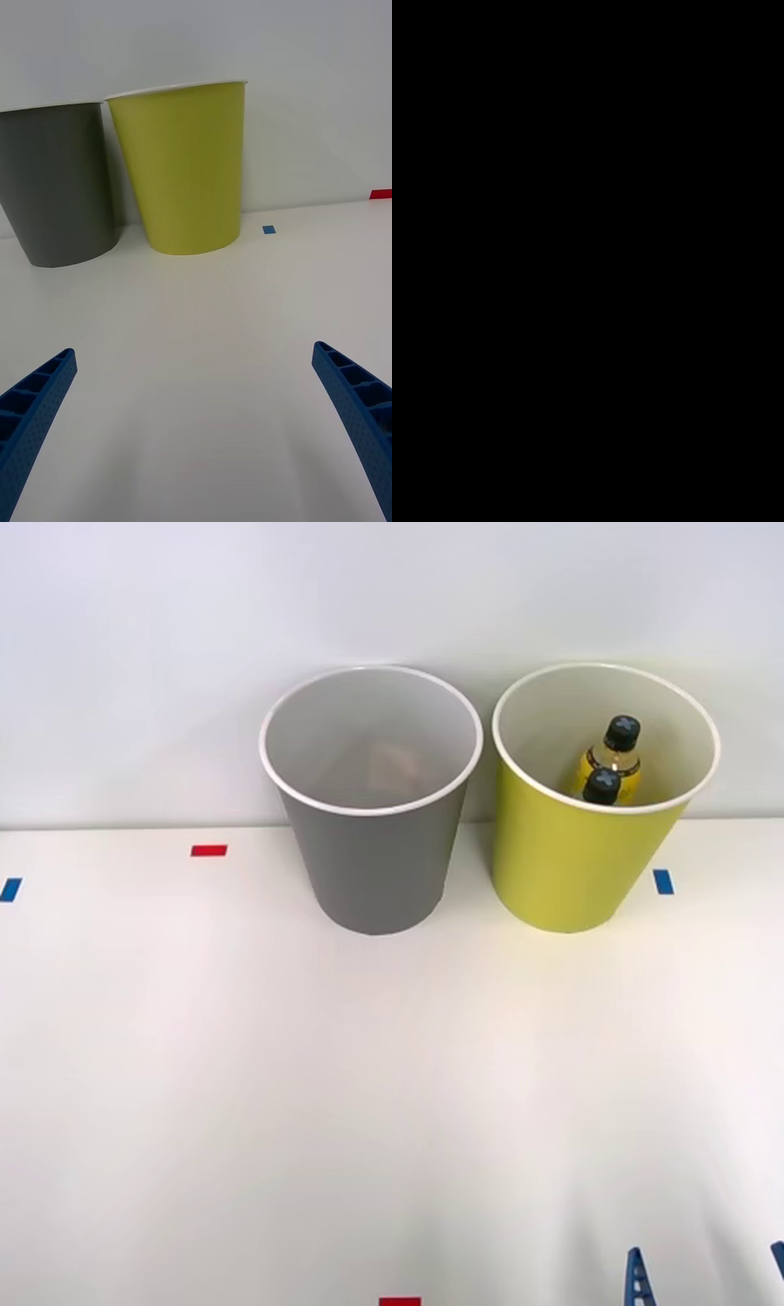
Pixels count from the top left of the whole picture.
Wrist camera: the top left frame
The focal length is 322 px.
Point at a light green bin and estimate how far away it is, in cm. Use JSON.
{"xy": [183, 168], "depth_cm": 42.5}
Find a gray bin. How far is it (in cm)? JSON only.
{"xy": [57, 187], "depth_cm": 45.0}
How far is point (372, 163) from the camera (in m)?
0.61
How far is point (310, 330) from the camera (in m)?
0.31
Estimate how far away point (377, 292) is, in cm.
34.9
